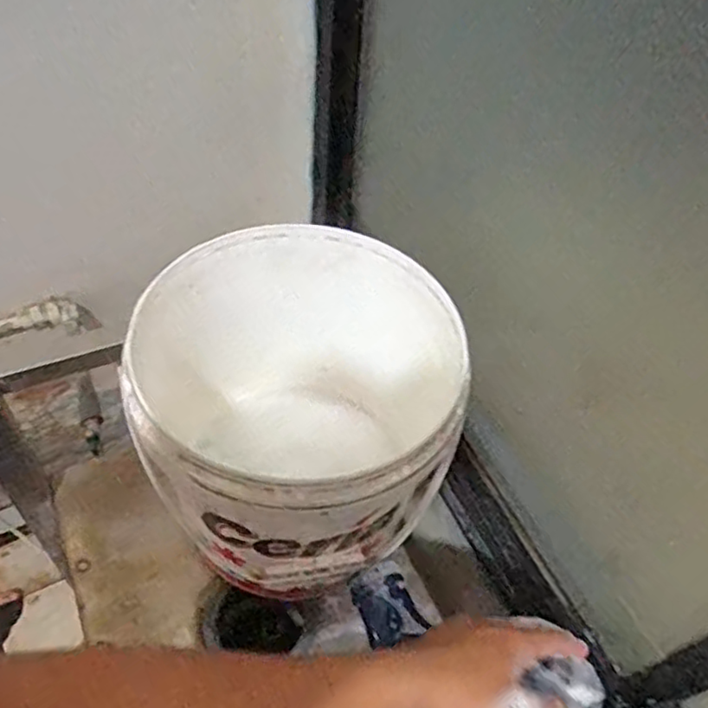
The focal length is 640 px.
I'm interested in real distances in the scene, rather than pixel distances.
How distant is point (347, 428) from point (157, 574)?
0.29 meters

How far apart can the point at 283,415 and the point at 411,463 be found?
356 mm

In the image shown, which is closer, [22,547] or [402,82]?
[402,82]

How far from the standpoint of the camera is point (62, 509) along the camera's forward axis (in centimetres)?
77.3

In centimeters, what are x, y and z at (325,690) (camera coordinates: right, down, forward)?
(-1.8, 21.3, 40.4)

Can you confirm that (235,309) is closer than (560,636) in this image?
No

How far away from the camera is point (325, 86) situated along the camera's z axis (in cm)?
78.4

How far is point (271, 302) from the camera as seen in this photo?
733 mm

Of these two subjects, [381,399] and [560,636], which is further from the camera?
[381,399]

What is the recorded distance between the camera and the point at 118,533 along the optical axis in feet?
2.49

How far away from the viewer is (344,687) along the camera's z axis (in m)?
0.41

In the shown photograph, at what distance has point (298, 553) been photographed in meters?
0.60

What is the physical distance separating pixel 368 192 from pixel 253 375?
0.28 meters

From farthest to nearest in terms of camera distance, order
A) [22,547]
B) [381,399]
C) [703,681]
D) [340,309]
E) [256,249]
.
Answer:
[22,547] → [381,399] → [340,309] → [256,249] → [703,681]

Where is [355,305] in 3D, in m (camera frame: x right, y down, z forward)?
(0.002, -0.057, 0.741)

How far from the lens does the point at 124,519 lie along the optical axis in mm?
772

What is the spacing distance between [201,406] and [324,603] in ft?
0.94

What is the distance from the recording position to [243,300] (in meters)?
0.72

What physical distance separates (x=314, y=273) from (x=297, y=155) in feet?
1.45

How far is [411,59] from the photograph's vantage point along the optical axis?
70.4 centimetres

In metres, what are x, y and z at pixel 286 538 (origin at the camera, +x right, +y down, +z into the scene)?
(-0.061, 0.167, 0.576)

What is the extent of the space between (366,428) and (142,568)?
320 millimetres

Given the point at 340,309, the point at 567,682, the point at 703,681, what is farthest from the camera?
the point at 340,309
